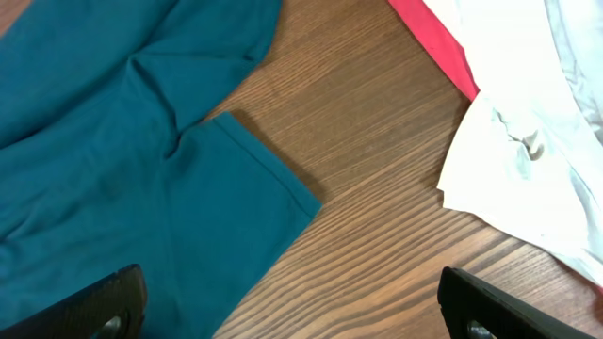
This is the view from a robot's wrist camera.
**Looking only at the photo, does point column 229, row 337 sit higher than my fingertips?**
no

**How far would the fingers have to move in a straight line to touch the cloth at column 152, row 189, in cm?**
30.6 cm

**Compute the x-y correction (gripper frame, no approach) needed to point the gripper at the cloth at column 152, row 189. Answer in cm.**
left: 17.0 cm, then down: 9.6 cm

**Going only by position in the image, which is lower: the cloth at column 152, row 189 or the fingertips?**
the fingertips

